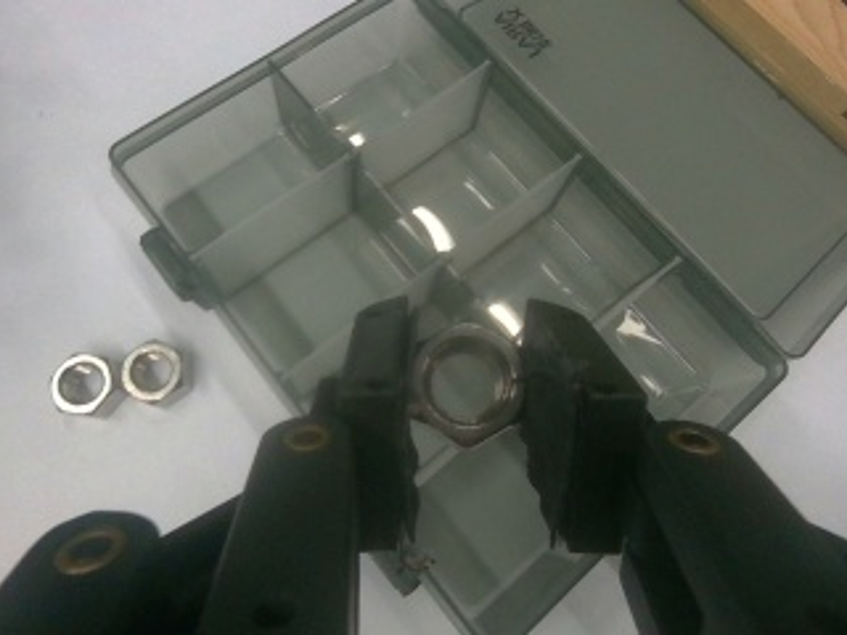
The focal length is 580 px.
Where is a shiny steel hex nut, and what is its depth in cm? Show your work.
Pixel: (154, 366)
Endpoints: (123, 373), (186, 373)
Size in the image = 186 - 123 = 63 px
Real size ≈ 2.2 cm
Depth = focal length * real size / size in the image = 580 * 2.2 / 63 = 20.3 cm
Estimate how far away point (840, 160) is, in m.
0.246
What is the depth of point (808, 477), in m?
0.213
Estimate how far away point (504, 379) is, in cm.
9.2
